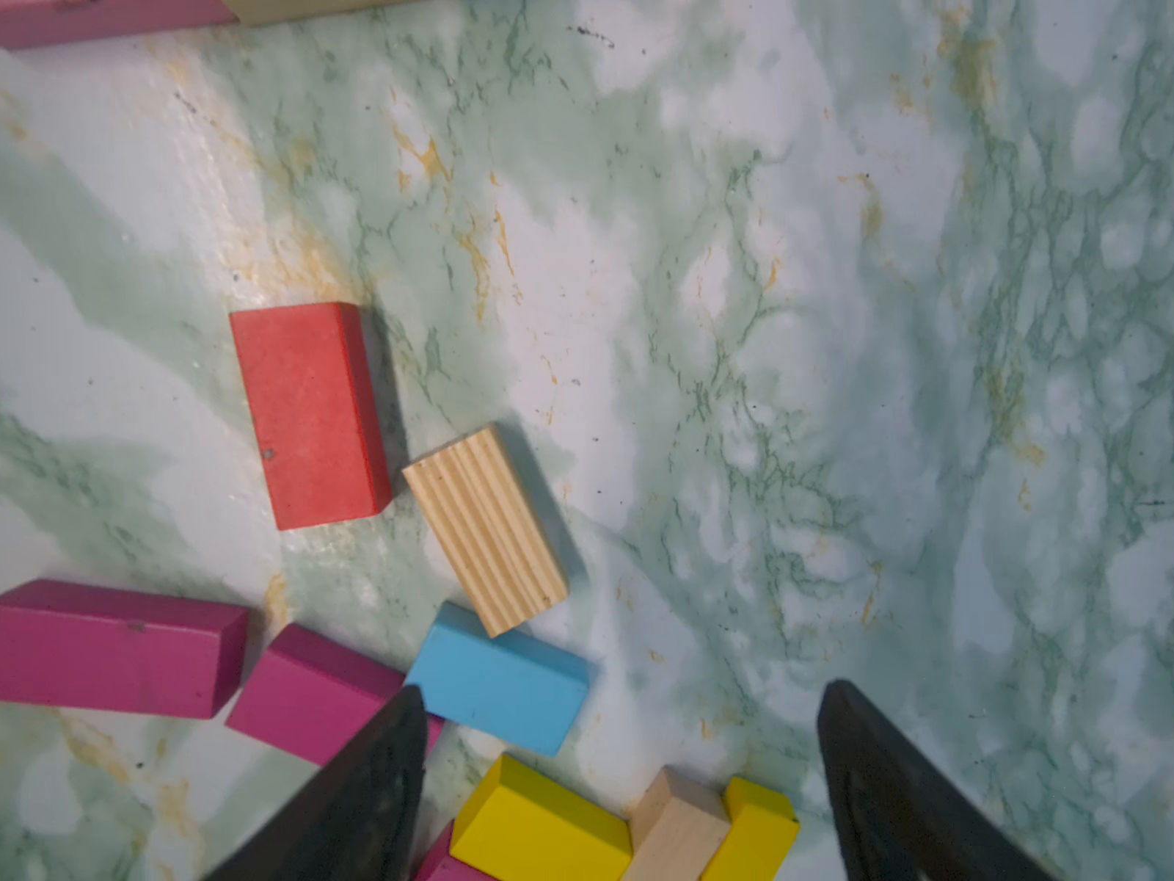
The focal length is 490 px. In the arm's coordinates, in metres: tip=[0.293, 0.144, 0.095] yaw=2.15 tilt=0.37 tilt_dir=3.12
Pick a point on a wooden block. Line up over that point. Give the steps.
Wooden block: pixel (464, 484)
Going straight down, the gripper lands at: (563, 544)
Offset right in the picture ~ -0.031 m
Offset up in the picture ~ 0.025 m
Picture right, in the arm's axes = (cos(yaw), sin(yaw)) = (cos(2.15), sin(2.15)) = (-0.547, 0.837)
Picture up, in the arm's axes = (-sin(yaw), cos(yaw)) = (-0.837, -0.547)
Move = offset right * picture right + offset up * picture up = -0.031 * (-0.547, 0.837) + 0.025 * (-0.837, -0.547) = (-0.004, -0.040) m
New position = tip + move = (0.293, 0.144) + (-0.004, -0.040) = (0.289, 0.104) m
Length of the move = sqrt((-0.004)**2 + (-0.040)**2) = 0.040 m
Lined up to begin with (within 0.02 m)? 0.040 >= 0.02, so no
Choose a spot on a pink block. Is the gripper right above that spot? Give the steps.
Pink block: pixel (73, 644)
Going straight down, the gripper lands at: (563, 544)
Offset right in the picture ~ -0.142 m
Offset up in the picture ~ -0.014 m
Picture right, in the arm's axes = (cos(yaw), sin(yaw)) = (cos(2.15), sin(2.15)) = (-0.547, 0.837)
Picture up, in the arm's axes = (-sin(yaw), cos(yaw)) = (-0.837, -0.547)
Move = offset right * picture right + offset up * picture up = -0.142 * (-0.547, 0.837) + (-0.014) * (-0.837, -0.547) = (0.089, -0.111) m
New position = tip + move = (0.293, 0.144) + (0.089, -0.111) = (0.382, 0.033) m
Length of the move = sqrt(0.089**2 + (-0.111)**2) = 0.142 m
Lined up (within 0.02 m)? 0.142 >= 0.02, so no
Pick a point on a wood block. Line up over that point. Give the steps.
Wood block: pixel (680, 824)
Going straight down, the gripper lands at: (563, 544)
Offset right in the picture ~ 0.042 m
Offset up in the picture ~ -0.102 m
Picture right, in the arm's axes = (cos(yaw), sin(yaw)) = (cos(2.15), sin(2.15)) = (-0.547, 0.837)
Picture up, in the arm's axes = (-sin(yaw), cos(yaw)) = (-0.837, -0.547)
Move = offset right * picture right + offset up * picture up = 0.042 * (-0.547, 0.837) + (-0.102) * (-0.837, -0.547) = (0.062, 0.091) m
New position = tip + move = (0.293, 0.144) + (0.062, 0.091) = (0.355, 0.235) m
Length of the move = sqrt(0.062**2 + 0.091**2) = 0.110 m
Lined up to begin with (within 0.02 m)? 0.110 >= 0.02, so no
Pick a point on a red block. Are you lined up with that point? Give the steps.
Red block: pixel (303, 359)
Going straight down, the gripper lands at: (563, 544)
Offset right in the picture ~ -0.074 m
Offset up in the picture ~ 0.062 m
Picture right, in the arm's axes = (cos(yaw), sin(yaw)) = (cos(2.15), sin(2.15)) = (-0.547, 0.837)
Picture up, in the arm's axes = (-sin(yaw), cos(yaw)) = (-0.837, -0.547)
Move = offset right * picture right + offset up * picture up = -0.074 * (-0.547, 0.837) + 0.062 * (-0.837, -0.547) = (-0.011, -0.096) m
New position = tip + move = (0.293, 0.144) + (-0.011, -0.096) = (0.282, 0.048) m
Length of the move = sqrt((-0.011)**2 + (-0.096)**2) = 0.097 m
Lined up (within 0.02 m)? 0.097 >= 0.02, so no
